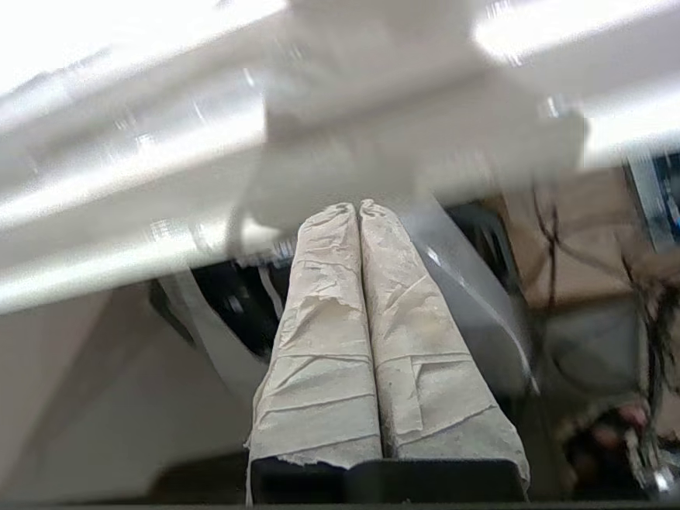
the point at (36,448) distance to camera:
82.5 cm.
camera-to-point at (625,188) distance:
86.0 cm.
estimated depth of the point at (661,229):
84.5 cm.
